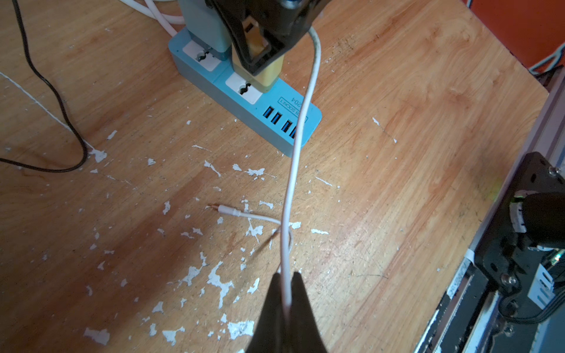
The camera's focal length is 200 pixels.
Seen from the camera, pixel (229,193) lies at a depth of 0.199 metres.
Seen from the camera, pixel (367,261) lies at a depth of 0.213 metres.
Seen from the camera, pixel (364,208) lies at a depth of 0.225 metres.
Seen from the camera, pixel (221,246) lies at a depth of 0.188 metres.
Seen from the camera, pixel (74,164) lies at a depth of 0.178 metres.
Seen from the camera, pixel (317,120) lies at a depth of 0.200 metres.
